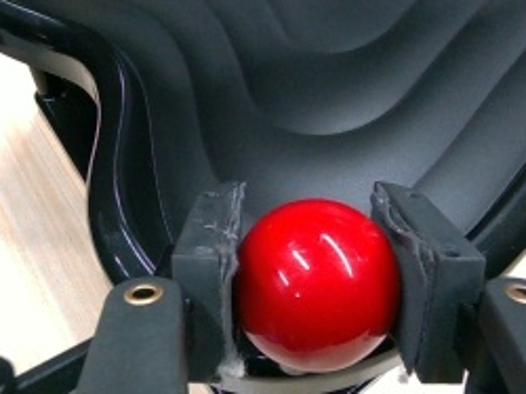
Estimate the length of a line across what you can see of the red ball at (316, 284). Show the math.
Physical size ≈ 3.2 cm
Edge pixels: (316, 201), (316, 371)
Size in the image = 371 − 201 = 170 px
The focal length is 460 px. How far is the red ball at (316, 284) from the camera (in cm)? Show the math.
Distance = focal length × physical size / size in the image = 460 × 3.2 / 170 = 8.7 cm
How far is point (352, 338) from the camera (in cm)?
8.0
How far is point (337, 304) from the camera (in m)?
0.079
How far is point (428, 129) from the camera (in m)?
0.144
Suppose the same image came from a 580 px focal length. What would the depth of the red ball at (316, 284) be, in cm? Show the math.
Distance = focal length × physical size / size in the image = 580 × 3.2 / 170 = 10.9 cm
